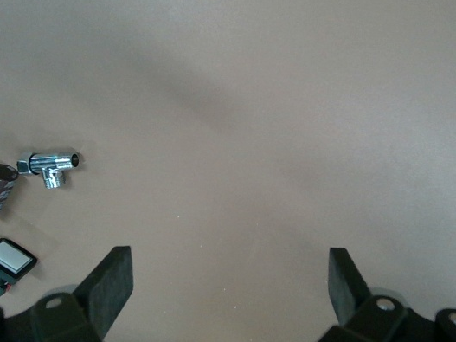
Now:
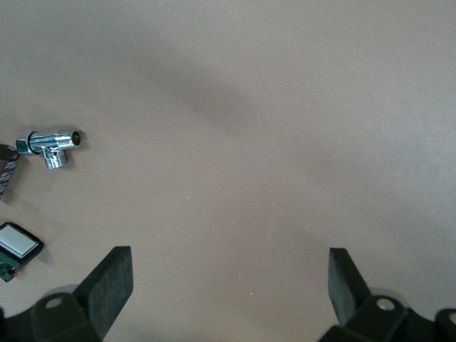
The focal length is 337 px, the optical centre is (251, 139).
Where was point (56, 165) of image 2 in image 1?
[54, 185]
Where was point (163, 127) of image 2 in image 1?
[157, 152]
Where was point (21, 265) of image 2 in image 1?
[15, 280]
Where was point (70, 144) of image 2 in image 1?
[69, 165]
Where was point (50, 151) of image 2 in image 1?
[49, 172]
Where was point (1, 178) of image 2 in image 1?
[0, 197]
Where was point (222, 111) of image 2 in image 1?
[212, 138]
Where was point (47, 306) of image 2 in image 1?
on the gripper
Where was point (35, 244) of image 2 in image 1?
[29, 260]
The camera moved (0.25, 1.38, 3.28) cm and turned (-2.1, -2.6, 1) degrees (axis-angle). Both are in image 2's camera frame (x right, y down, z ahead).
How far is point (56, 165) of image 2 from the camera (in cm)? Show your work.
Match in image 1: (54, 185)
Lens distortion: small
Without the rotation = (54, 185) rotated by (2.1, 2.6, -1) degrees = (76, 175)
Disparity in x = 76 − 56 = 20 px
Pixels from centre = 76 − 251 = -175 px
Depth = (focal length × move right − pixels from centre × move ahead) ÷ disparity = (337 × 0.25 − (-175) × 3.28) ÷ 20 = (84.25 − (-574)) ÷ 20 = 658.25 ÷ 20 = 32.9 cm
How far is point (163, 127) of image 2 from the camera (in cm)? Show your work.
Match in image 1: (157, 152)
Lens distortion: small
Without the rotation = (157, 152) rotated by (2.1, 2.6, -1) degrees = (173, 141)
Disparity in y = 141 − 127 = 14 px
Pixels from centre = 141 − 139 = 2 px
Depth = (focal length × move down − pixels from centre × move ahead) ÷ disparity = (337 × 1.38 − 2 × 3.28) ÷ 14 = (465.06 − 6.56) ÷ 14 = 458.5 ÷ 14 = 32.8 cm
